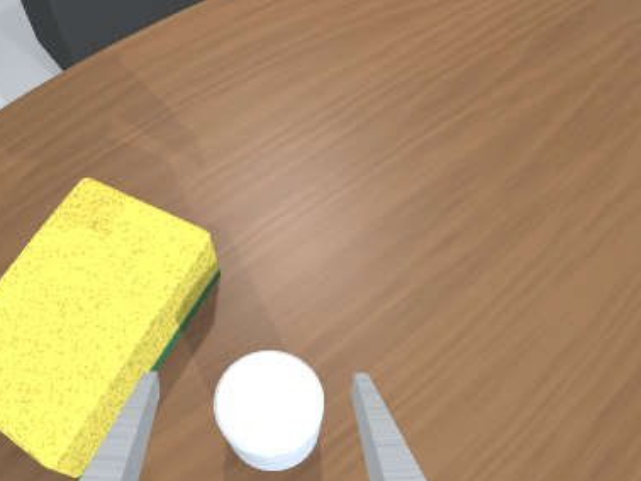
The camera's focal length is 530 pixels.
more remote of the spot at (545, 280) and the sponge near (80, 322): The spot at (545, 280).
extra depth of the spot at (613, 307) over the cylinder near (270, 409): 72mm.
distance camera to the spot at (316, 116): 298mm.
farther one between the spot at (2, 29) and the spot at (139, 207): The spot at (2, 29).
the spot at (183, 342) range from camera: 221mm.
